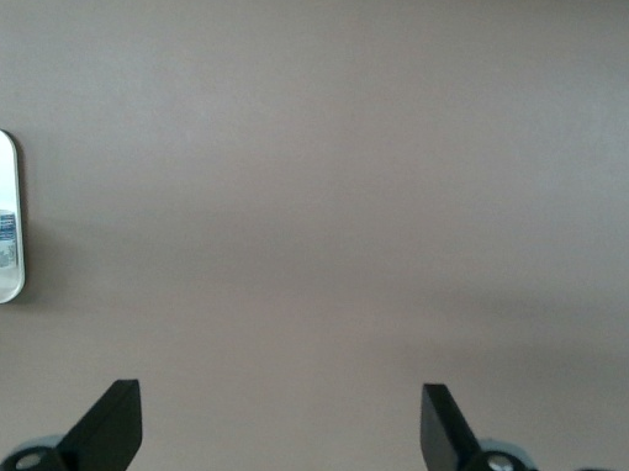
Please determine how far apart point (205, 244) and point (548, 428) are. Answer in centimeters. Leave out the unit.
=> 48.2
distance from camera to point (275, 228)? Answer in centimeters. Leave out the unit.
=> 58.0
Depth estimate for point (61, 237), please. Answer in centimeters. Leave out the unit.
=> 59.6
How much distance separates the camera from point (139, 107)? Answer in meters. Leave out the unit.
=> 0.570
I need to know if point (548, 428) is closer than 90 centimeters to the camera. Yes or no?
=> Yes.
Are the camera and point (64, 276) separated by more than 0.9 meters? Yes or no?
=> No.
